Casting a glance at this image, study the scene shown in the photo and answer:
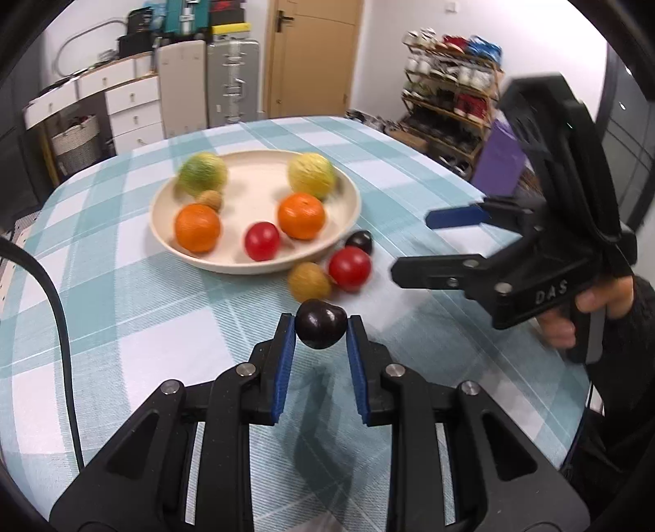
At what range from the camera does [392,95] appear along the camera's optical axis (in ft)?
7.21

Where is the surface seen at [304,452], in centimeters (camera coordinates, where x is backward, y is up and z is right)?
(-12.3, -12.4, -1.0)

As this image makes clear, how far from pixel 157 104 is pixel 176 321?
1.94 m

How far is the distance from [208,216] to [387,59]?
2872 mm

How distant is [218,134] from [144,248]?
38.9cm

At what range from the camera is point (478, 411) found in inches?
1.99

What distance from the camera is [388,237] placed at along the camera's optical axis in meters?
0.28

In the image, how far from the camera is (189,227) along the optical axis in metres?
0.20

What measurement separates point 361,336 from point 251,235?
0.15m

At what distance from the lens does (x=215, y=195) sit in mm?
258

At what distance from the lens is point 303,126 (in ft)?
1.89

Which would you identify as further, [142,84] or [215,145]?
[142,84]

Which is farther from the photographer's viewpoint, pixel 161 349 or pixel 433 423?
pixel 161 349

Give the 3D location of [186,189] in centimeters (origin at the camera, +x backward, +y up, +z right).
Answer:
(-27.2, 8.3, -16.6)

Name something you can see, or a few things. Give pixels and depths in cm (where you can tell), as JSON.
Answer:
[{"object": "shoe rack", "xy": [450, 98], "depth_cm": 153.9}, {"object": "black cable", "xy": [62, 327]}, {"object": "dark plum", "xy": [320, 330], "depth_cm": 10.5}]

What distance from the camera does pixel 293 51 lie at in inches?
75.51

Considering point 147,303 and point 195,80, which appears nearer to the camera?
point 147,303

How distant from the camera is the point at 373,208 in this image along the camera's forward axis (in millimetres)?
325
